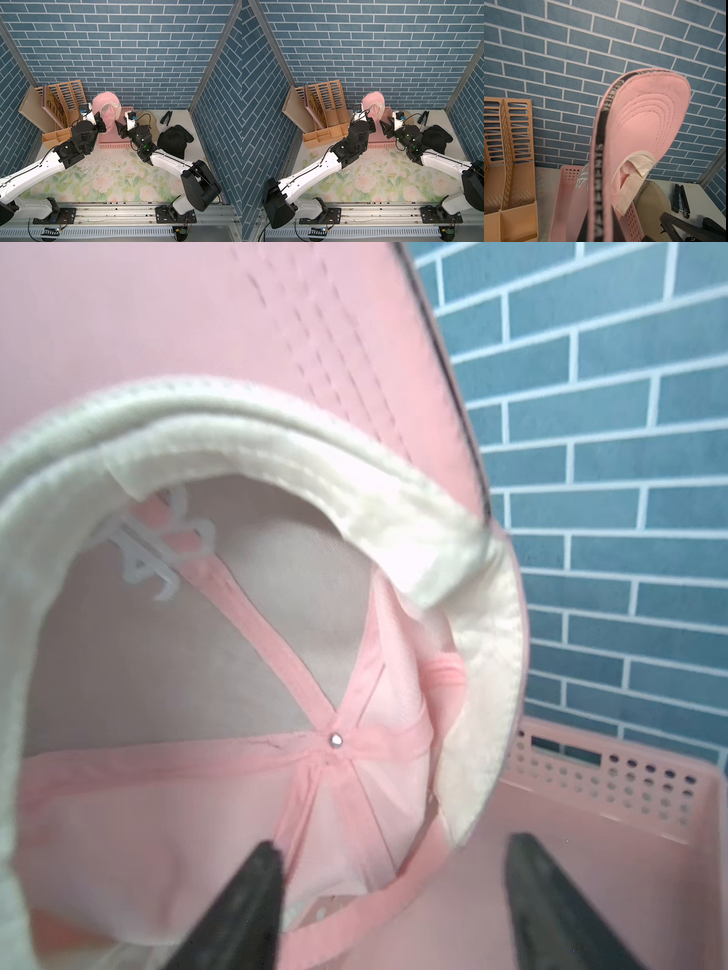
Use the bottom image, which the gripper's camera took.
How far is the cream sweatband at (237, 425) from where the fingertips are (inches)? 3.9 inches.
